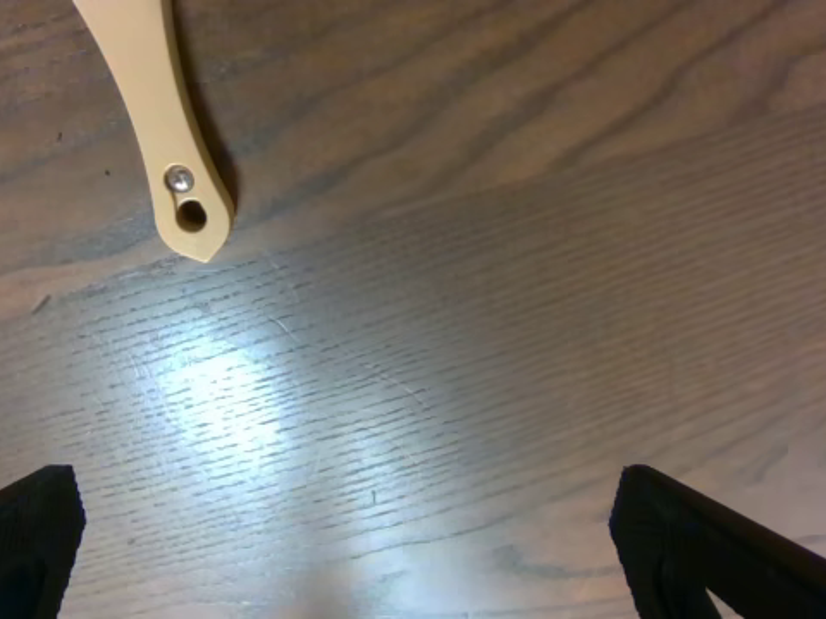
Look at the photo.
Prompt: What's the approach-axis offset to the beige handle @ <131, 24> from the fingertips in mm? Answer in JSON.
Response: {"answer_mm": 109}

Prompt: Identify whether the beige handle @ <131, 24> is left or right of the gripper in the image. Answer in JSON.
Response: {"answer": "left"}

